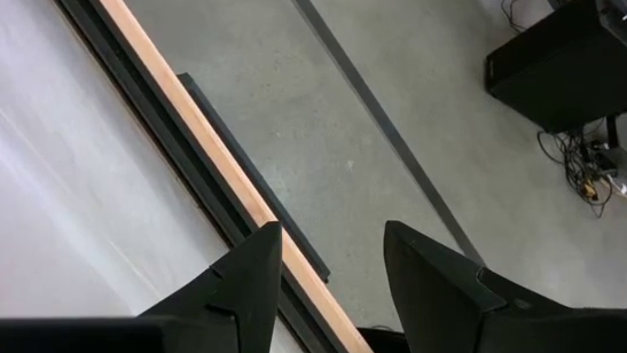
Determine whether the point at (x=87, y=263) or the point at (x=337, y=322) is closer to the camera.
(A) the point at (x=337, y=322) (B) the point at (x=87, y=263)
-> (B)
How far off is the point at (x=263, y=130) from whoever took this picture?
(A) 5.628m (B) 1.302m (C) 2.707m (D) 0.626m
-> (B)
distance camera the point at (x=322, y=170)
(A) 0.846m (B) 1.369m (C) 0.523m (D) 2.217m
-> (B)
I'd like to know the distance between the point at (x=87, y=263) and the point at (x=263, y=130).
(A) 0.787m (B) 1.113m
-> (B)
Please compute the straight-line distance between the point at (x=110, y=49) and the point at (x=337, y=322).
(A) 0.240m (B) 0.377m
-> (A)
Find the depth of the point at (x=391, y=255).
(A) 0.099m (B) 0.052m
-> (A)
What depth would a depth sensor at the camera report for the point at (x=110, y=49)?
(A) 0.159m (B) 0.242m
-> (B)
